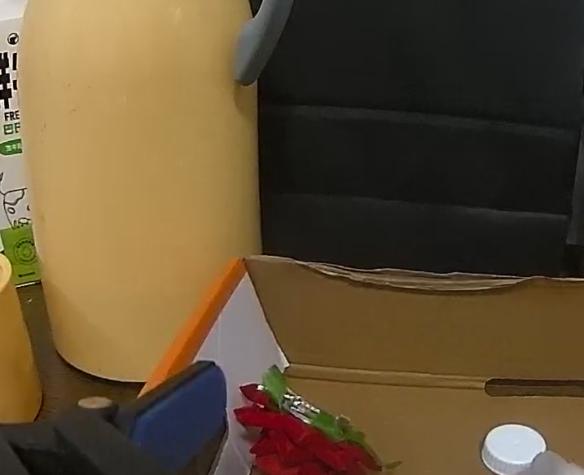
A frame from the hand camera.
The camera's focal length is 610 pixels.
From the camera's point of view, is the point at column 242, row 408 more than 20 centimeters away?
yes
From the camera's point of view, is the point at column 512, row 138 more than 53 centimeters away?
no
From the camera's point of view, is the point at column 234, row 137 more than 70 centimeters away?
no
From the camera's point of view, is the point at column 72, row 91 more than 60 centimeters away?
no
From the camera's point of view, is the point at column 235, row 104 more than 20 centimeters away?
yes
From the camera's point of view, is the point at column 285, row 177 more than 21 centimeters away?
yes
